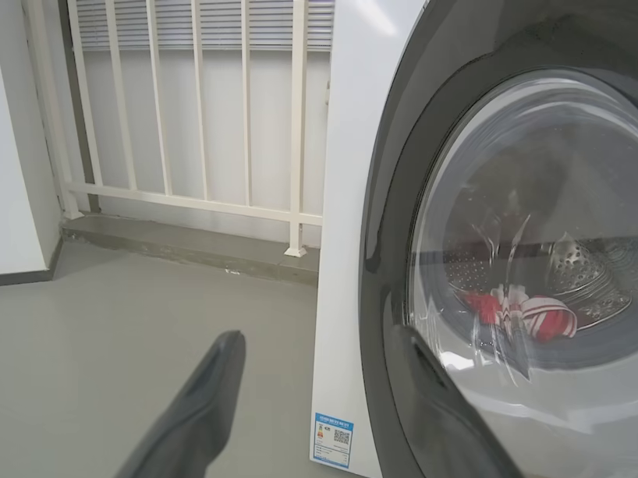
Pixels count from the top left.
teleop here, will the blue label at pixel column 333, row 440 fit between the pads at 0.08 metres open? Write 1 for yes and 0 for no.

1

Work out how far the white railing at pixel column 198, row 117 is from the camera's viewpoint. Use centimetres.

120.0 centimetres

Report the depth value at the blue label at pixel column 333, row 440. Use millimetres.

589 millimetres

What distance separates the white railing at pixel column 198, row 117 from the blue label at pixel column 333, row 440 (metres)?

1.053 metres

